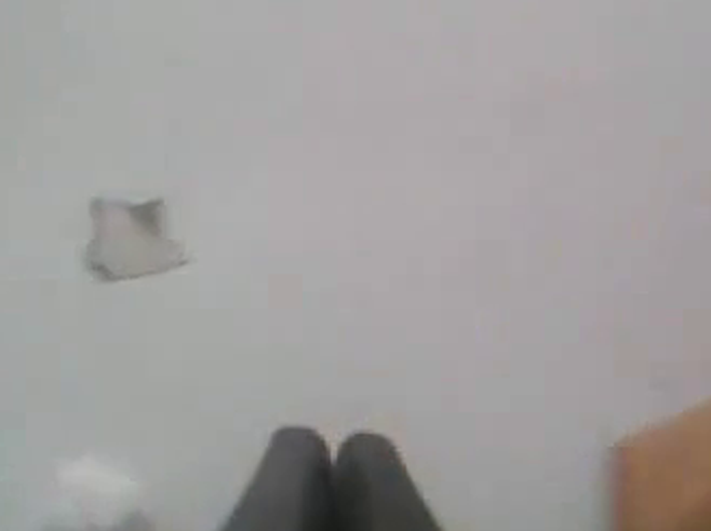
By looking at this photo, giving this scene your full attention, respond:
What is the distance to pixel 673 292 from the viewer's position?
24.9 centimetres

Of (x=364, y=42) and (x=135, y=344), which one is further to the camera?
(x=364, y=42)

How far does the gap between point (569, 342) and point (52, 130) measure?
0.421ft

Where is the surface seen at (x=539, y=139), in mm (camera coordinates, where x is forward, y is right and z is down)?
(262, 45, -31)

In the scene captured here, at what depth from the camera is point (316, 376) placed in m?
0.230

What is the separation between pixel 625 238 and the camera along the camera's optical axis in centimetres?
25.3

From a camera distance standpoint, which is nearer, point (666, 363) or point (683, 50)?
point (666, 363)

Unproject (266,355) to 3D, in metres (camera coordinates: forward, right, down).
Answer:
(0.231, -0.019, 0.019)

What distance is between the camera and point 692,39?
281 mm

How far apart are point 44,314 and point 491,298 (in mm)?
99

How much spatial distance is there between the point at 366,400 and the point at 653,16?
0.133 m

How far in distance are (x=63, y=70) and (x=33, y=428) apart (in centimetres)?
8.8

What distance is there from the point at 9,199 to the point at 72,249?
0.019 m

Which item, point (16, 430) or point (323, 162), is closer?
point (16, 430)

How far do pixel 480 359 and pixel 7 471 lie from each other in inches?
4.01

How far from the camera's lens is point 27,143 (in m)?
0.245

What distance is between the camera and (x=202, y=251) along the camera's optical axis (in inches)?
9.42

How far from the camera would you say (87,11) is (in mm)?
262

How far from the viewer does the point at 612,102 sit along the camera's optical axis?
0.884ft

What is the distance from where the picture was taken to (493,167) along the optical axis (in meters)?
0.257

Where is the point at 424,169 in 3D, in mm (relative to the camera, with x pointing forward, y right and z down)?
(255, 17, -23)
